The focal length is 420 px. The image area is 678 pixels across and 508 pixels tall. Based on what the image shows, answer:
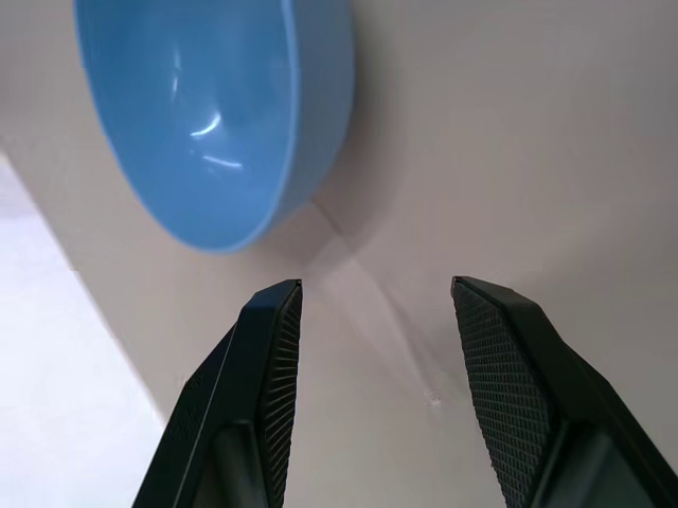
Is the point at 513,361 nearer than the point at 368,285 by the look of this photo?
Yes

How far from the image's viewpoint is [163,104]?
0.742 feet

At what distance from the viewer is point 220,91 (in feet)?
0.733

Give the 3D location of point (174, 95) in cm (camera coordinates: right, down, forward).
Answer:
(-9.0, -8.8, 22.7)

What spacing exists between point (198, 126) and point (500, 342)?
0.679 feet

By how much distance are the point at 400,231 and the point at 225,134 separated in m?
0.112

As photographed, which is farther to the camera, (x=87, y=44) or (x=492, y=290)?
(x=87, y=44)

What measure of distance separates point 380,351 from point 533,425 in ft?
0.552

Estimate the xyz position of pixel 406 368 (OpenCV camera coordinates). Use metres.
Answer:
(0.035, 0.060, 0.221)

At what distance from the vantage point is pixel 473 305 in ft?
0.299

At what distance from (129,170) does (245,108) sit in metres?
0.069

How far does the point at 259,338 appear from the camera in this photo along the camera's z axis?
70 mm

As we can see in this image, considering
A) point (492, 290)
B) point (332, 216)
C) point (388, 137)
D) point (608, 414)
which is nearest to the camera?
point (608, 414)

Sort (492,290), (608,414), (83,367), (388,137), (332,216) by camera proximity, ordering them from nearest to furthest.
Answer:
(608,414)
(492,290)
(388,137)
(332,216)
(83,367)

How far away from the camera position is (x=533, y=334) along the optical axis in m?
0.070

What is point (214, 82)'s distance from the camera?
0.223 meters

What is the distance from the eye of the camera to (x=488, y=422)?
0.082 metres

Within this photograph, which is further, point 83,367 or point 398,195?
point 83,367

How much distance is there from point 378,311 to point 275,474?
15.7 centimetres

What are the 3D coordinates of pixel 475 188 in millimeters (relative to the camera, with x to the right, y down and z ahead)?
(52, -26, 159)

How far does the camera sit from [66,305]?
57.4 cm

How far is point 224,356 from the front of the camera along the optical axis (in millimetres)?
70
